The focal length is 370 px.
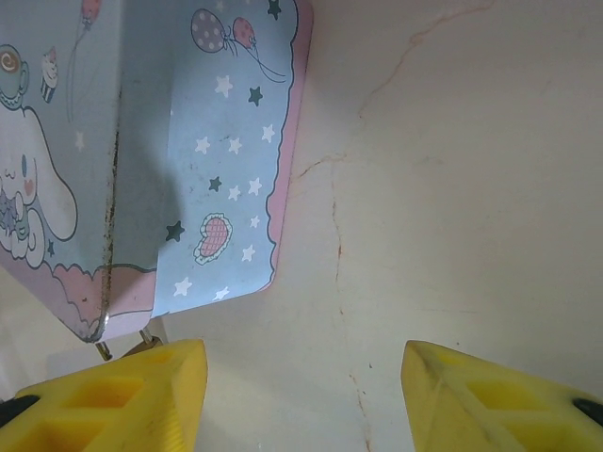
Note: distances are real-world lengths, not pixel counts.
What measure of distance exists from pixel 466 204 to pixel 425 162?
19 mm

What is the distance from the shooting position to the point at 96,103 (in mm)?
96

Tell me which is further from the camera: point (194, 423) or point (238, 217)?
point (238, 217)

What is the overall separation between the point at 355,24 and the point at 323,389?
0.138 m

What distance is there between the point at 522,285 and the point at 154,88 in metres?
0.114

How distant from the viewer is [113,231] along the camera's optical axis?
9.9 centimetres

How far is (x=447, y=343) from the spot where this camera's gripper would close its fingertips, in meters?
0.051

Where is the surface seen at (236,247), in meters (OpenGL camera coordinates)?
(-0.024, -0.008, -0.138)

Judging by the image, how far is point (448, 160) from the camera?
114 mm

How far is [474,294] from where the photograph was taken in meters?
0.112

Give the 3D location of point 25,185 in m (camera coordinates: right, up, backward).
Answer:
(-0.100, 0.015, -0.134)

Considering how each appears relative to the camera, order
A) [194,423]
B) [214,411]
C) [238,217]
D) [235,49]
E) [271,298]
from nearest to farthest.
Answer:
[194,423]
[235,49]
[238,217]
[271,298]
[214,411]

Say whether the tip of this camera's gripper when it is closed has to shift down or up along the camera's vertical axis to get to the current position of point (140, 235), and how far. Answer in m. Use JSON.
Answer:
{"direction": "up", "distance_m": 0.031}

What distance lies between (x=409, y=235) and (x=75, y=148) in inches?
4.16

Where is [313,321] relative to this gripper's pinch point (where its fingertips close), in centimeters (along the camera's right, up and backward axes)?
(0.4, -0.5, -5.5)

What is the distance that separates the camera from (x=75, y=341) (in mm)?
294

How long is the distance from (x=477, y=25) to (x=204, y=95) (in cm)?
8.3

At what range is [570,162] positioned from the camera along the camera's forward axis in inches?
3.76

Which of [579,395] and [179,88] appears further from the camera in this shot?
[179,88]

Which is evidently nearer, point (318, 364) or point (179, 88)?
point (179, 88)

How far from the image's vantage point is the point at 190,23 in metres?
0.101

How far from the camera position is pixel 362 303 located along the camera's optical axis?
0.443ft

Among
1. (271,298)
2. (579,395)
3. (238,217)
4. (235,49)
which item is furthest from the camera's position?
(271,298)

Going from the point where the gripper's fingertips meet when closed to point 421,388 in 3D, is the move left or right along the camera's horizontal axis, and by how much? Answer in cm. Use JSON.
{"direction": "right", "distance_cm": 2.5}

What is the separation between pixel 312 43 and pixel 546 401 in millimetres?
134

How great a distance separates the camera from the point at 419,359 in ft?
0.268

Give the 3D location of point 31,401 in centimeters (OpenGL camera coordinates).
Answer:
(-4.6, -3.0, -6.3)
